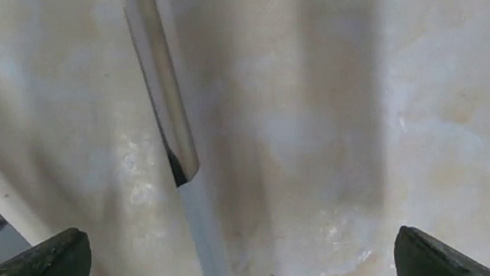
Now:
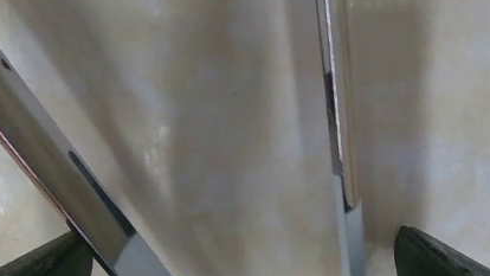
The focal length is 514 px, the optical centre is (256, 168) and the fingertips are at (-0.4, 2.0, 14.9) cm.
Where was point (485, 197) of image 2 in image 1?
[357, 164]
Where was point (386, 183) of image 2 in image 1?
[261, 155]
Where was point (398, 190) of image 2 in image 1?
[273, 161]
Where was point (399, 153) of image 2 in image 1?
[269, 125]
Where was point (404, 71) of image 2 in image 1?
[264, 48]
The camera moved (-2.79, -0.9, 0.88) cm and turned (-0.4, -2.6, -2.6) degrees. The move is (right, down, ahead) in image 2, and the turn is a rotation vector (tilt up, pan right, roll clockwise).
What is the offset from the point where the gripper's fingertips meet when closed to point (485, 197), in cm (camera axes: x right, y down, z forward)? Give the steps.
In image 1: (357, 164)
Lens distortion: small
Corrected for the turn = (357, 164) rotated by (0.4, 2.6, 2.6) degrees = (382, 166)
Parallax in x = 382 - 485 = -103 px
Pixels from centre = 382 - 256 = 126 px
Depth = (focal length * move right - pixels from centre * move ahead) / parallax = (514 * (-2.79) - 126 * 0.88) / (-103) = (-1434.06 - 110.88) / (-103) = -1544.94 / (-103) = 15.0 cm
Right of the camera = (x - centre x) * depth / focal length = (485 - 256) * 15.0 / 514 = 6.7 cm
Down from the camera = (y - centre y) * depth / focal length = (197 - 168) * 15.0 / 514 = 0.8 cm
Offset = (right, down, depth) - fingertips = (6.7, 0.8, 15.0) - (-0.4, 2.0, 14.9) = (7.1, -1.2, 0.1) cm
Between the fingers? no
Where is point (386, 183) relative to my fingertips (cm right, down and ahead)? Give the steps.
In image 1: (261, 155)
Lens distortion: small
Corrected for the turn = (261, 155) rotated by (0.4, 2.6, 2.6) degrees = (285, 152)
Parallax in x = 285 - 386 = -101 px
Pixels from centre = 285 - 256 = 29 px
Depth = (focal length * move right - pixels from centre * move ahead) / parallax = (514 * (-2.79) - 29 * 0.88) / (-101) = (-1434.06 - 25.52) / (-101) = -1459.58 / (-101) = 14.5 cm
Right of the camera = (x - centre x) * depth / focal length = (386 - 256) * 14.5 / 514 = 3.7 cm
Down from the camera = (y - centre y) * depth / focal length = (183 - 168) * 14.5 / 514 = 0.4 cm
Offset = (right, down, depth) - fingertips = (3.7, 0.4, 14.5) - (-0.4, 2.0, 14.9) = (4.1, -1.6, -0.4) cm
Between the fingers? maybe
